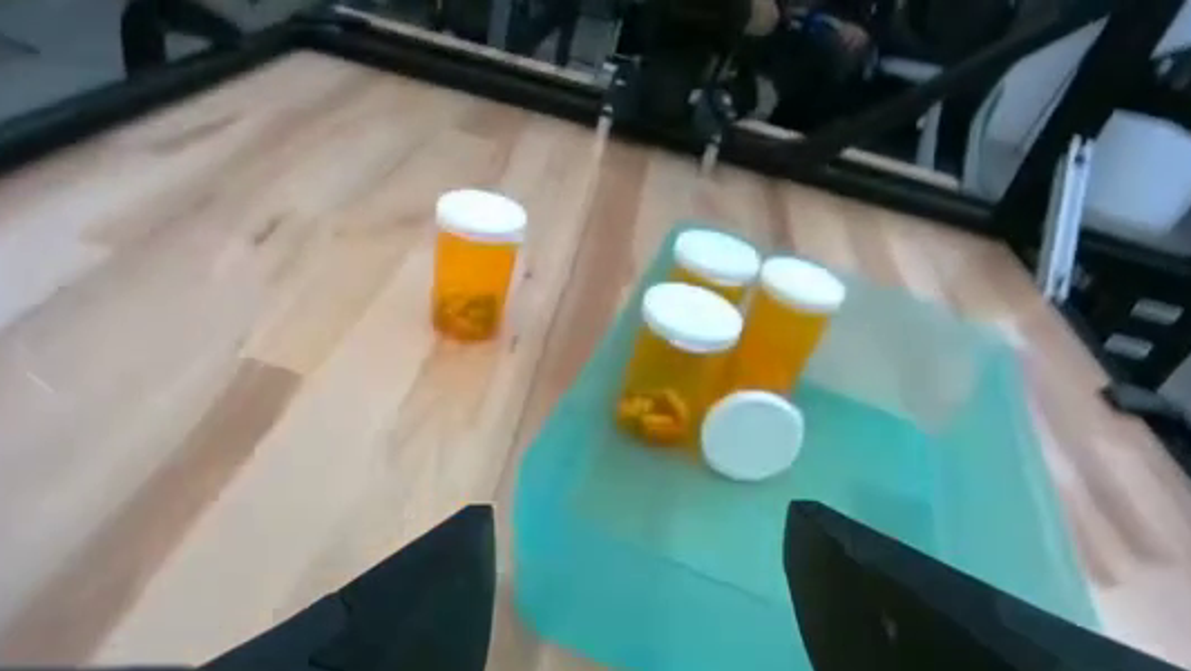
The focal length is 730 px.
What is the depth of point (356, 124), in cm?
58.5
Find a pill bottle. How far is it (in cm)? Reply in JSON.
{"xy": [479, 215], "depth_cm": 35.6}
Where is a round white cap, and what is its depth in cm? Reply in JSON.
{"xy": [751, 428], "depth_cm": 32.8}
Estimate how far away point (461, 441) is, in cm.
32.8
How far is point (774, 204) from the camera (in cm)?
66.9
